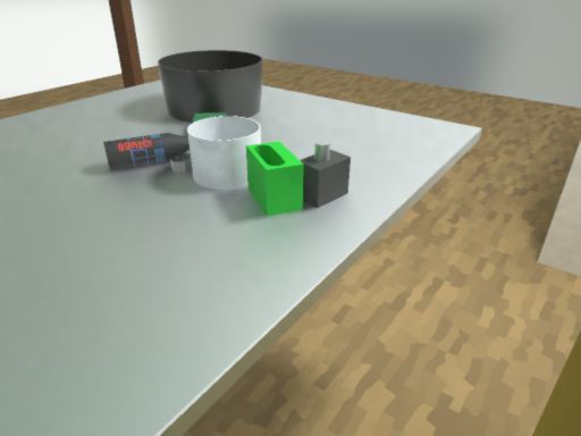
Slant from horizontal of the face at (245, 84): 87 degrees
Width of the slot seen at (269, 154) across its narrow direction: 0.029 m
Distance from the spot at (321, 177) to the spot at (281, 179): 0.064 m
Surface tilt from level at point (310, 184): 90 degrees
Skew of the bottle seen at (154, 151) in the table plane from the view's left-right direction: 25 degrees
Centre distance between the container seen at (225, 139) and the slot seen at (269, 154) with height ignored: 0.126 m
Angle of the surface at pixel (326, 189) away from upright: 0 degrees
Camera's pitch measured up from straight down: 59 degrees
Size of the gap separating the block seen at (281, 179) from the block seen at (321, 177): 0.006 m
